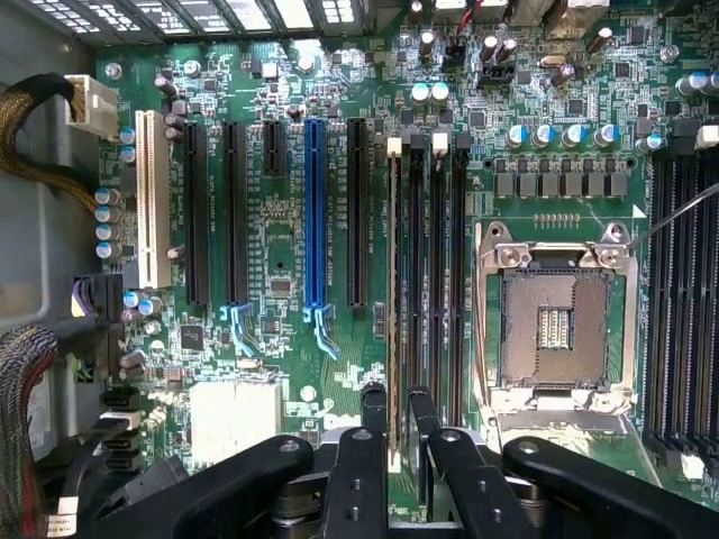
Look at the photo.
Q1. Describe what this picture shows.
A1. A black robot gripper reaches over a green computer motherboard with expansion slots, memory slots and an open CPU socket, with bundles of cables on the left.

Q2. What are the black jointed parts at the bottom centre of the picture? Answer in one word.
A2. Gripper

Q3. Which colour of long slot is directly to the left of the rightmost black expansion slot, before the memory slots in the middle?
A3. A blue one

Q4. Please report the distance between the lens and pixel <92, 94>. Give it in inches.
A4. 8.1 inches

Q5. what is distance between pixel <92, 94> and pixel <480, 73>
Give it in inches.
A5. 7.2 inches

